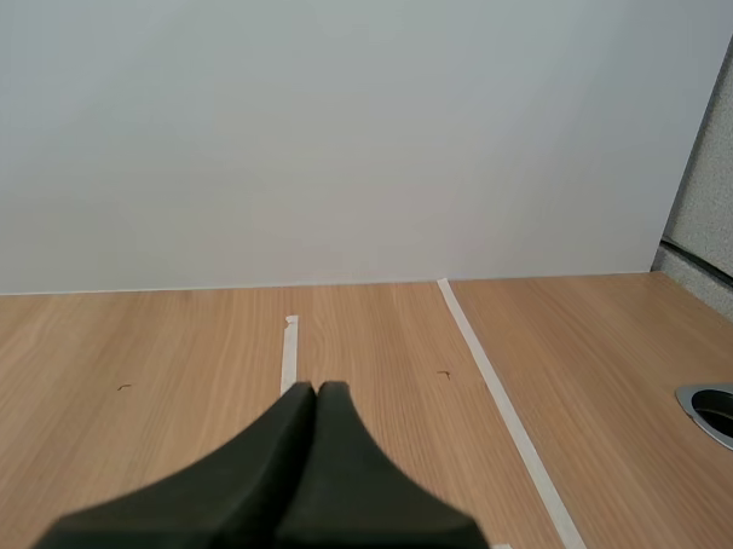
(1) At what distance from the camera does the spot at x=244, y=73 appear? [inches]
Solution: 15.7 in
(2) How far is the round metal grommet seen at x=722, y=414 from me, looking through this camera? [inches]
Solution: 14.1 in
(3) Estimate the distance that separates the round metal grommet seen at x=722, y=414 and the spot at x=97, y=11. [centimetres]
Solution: 58.1 cm
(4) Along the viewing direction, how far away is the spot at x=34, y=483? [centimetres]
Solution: 28.9 cm
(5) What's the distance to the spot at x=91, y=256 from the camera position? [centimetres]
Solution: 46.7 cm
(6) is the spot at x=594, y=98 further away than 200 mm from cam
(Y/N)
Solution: Y
